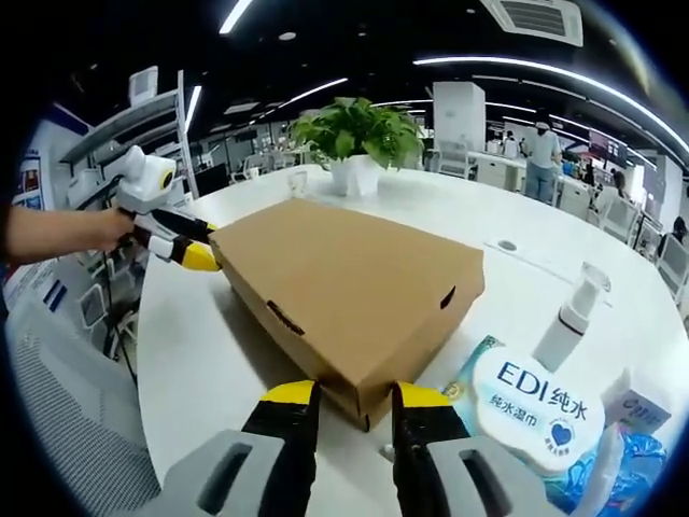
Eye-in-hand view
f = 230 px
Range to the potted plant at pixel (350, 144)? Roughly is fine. 0.48 meters
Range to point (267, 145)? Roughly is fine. 5.20 meters
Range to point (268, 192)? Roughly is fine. 0.86 meters
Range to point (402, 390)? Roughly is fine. 0.10 meters
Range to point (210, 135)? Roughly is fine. 4.38 meters
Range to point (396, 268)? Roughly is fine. 0.15 meters
